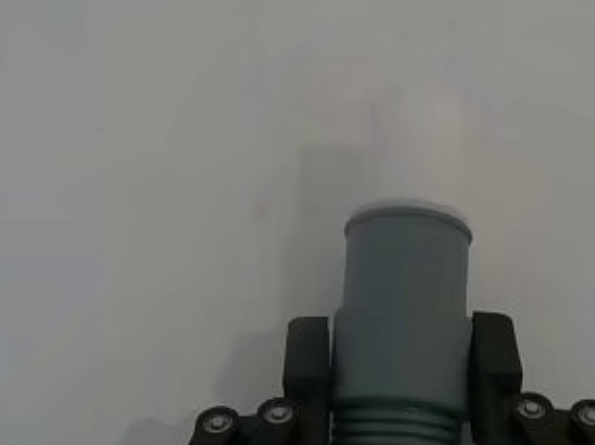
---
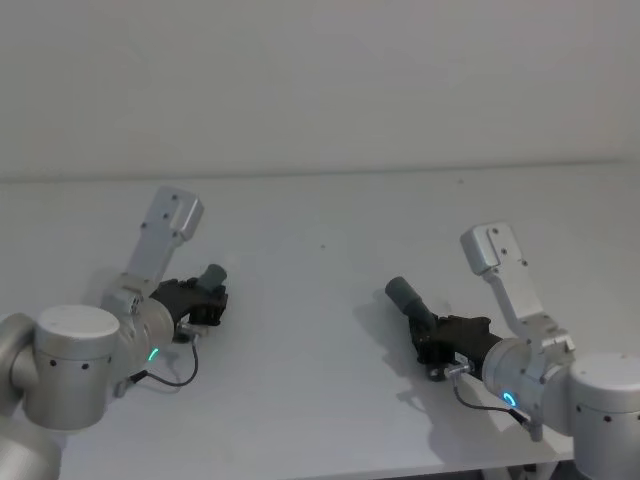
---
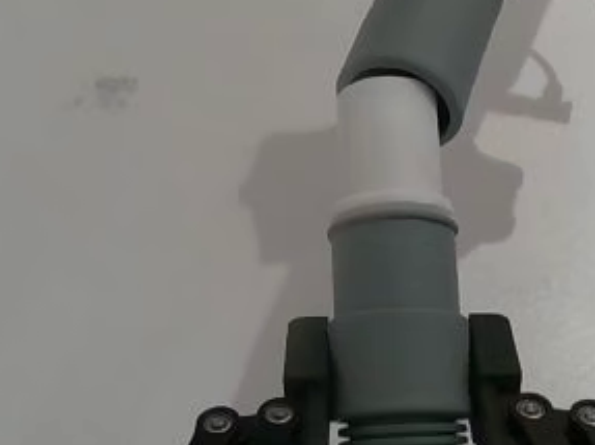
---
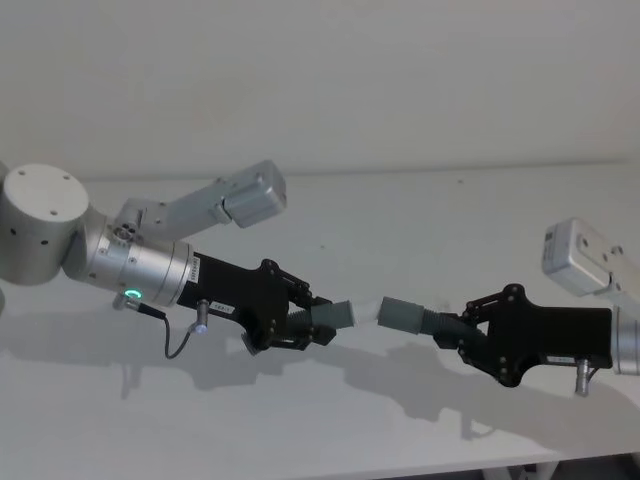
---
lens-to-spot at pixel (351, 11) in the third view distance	32.0 cm.
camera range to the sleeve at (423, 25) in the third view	17.4 cm.
